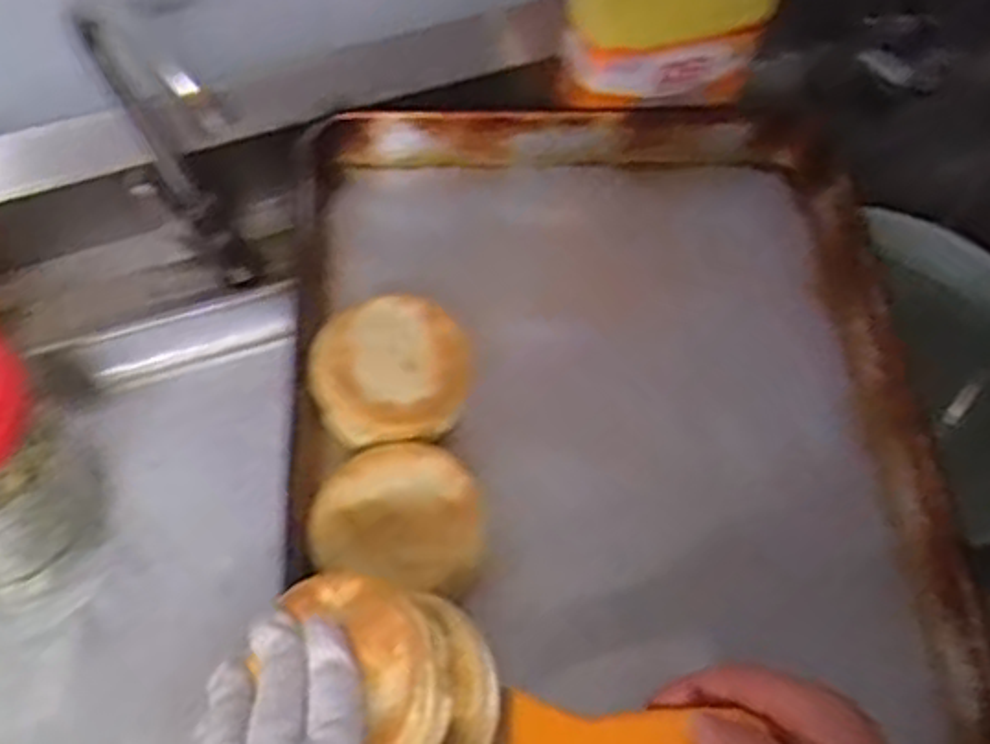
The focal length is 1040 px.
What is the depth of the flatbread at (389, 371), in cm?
67.4
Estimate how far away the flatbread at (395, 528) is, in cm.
63.7
